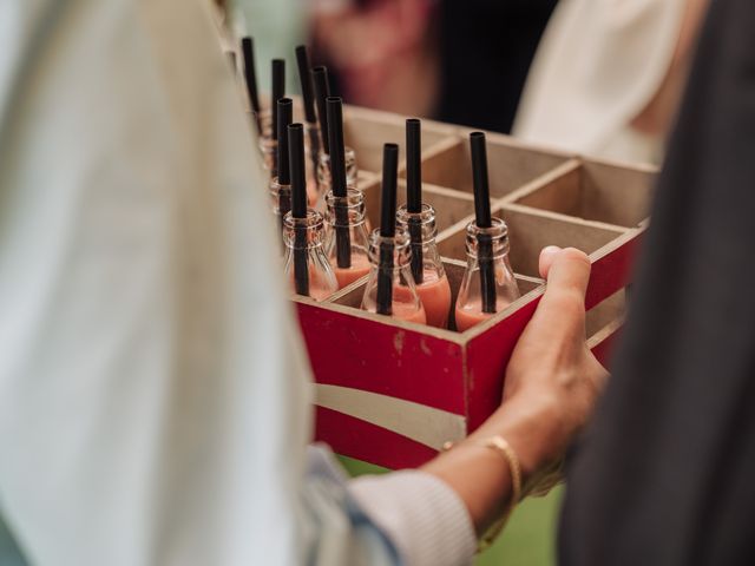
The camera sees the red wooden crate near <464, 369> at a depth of 1.4 m.
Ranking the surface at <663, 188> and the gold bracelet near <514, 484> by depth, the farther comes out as the gold bracelet near <514, 484>.
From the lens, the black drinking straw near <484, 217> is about 1.5 m away.
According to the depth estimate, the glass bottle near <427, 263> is 1.5 m from the camera.
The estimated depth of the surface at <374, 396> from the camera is 1.4 m.
